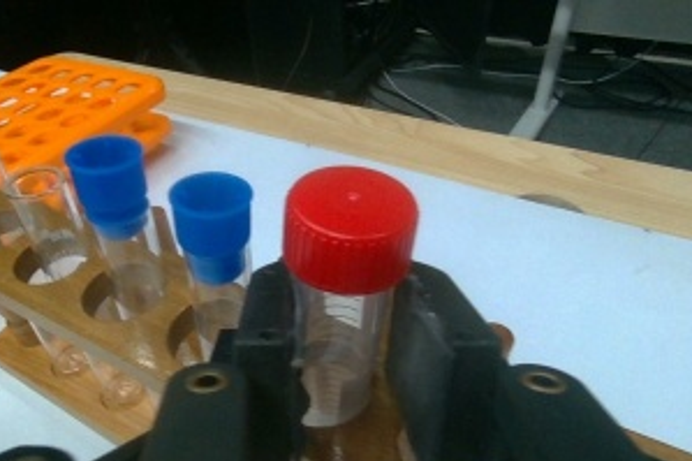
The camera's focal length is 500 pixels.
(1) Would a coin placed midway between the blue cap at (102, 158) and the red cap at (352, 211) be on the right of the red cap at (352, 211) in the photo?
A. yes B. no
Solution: B
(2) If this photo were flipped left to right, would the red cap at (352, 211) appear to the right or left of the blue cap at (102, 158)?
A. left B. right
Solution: A
